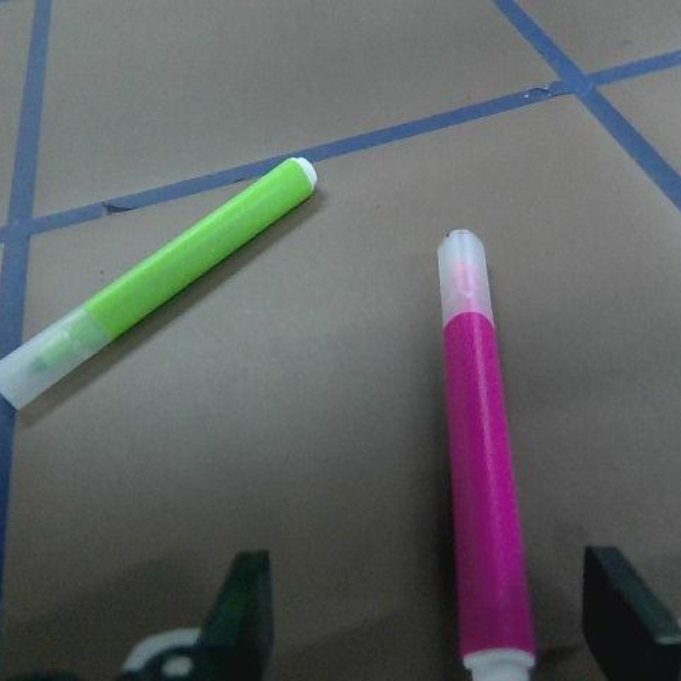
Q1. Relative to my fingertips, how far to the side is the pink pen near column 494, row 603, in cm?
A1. right by 1.4 cm

